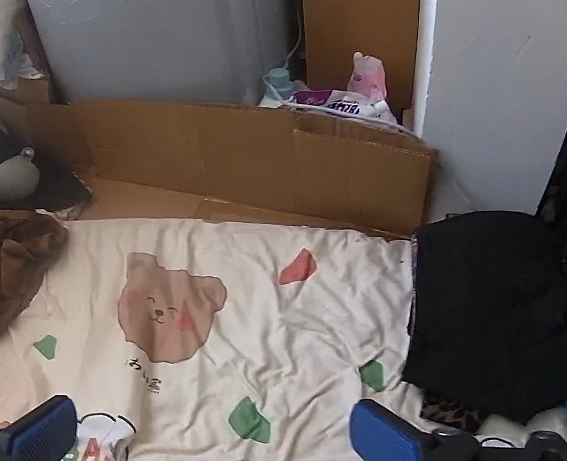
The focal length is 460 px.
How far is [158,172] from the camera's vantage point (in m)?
0.967

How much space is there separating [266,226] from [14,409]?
55.4 cm

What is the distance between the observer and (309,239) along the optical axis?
835mm

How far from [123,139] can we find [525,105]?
2.555ft

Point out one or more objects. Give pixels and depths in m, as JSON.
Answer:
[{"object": "cream bear-print sheet", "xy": [227, 272], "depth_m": 0.796}, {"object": "black garment", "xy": [485, 309], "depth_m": 0.613}]

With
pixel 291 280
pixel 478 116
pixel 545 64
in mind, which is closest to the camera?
pixel 545 64

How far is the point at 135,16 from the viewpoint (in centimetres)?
75.4

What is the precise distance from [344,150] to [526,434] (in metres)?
0.520

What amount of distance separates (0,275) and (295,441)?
0.592m

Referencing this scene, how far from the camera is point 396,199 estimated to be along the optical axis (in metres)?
0.777

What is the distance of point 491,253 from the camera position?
2.165ft

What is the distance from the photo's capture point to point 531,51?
0.556 meters

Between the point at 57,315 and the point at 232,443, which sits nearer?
the point at 232,443

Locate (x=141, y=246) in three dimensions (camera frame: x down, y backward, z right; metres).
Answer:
(0.027, -0.839, -0.266)

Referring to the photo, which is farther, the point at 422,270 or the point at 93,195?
the point at 93,195

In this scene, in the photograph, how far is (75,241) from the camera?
0.859 metres

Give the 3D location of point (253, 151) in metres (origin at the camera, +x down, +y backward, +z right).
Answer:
(-0.147, -0.841, -0.054)

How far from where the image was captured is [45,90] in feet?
2.859
